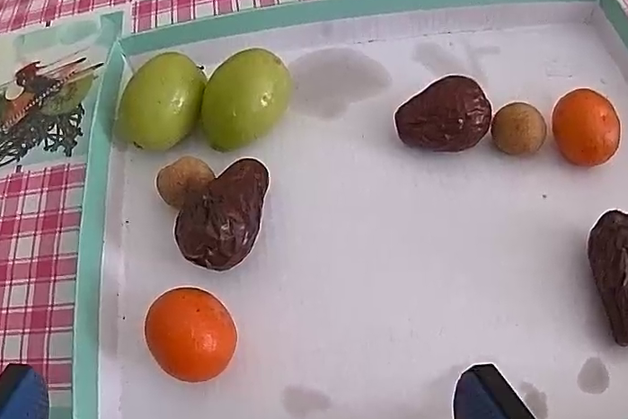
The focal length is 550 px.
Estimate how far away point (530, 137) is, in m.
0.220
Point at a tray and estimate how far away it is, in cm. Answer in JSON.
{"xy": [396, 269], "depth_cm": 21.9}
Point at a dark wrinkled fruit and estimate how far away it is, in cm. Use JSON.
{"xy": [446, 119], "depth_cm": 22.4}
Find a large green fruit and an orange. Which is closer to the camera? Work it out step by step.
Large green fruit: pixel (247, 94), depth ≈ 24.1 cm
Orange: pixel (187, 325), depth ≈ 19.1 cm
Depths: 19.1 < 24.1
Answer: orange
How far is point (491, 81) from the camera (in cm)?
26.0
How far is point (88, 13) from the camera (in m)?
0.336
